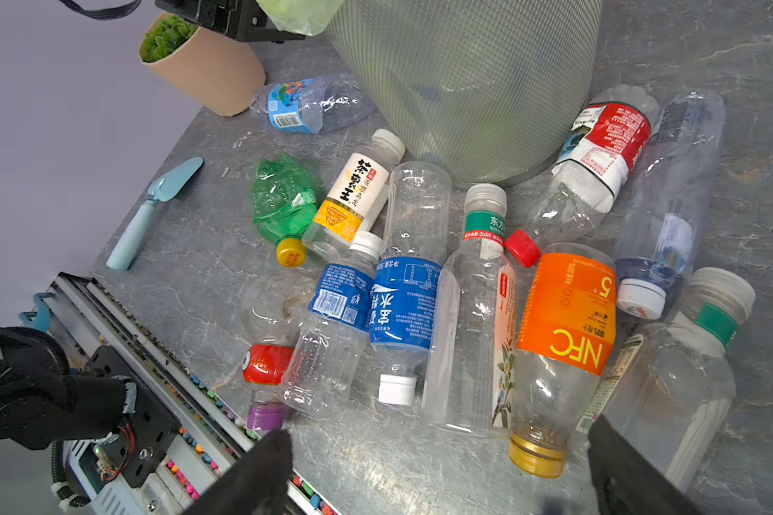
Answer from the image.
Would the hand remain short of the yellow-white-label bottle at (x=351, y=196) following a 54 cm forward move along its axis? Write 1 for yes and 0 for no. 0
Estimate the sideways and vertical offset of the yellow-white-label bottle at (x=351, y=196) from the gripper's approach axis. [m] It's 0.089 m to the left and 0.034 m down.
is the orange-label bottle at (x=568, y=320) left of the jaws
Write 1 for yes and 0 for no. 0
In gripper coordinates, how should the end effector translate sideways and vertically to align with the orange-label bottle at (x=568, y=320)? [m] To line the gripper up with the orange-label bottle at (x=568, y=320) in its own frame, it should move 0.097 m to the right and 0.073 m down.
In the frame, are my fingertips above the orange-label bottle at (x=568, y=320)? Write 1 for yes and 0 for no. 0.
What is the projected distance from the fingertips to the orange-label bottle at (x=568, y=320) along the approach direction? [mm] 146 mm ahead.
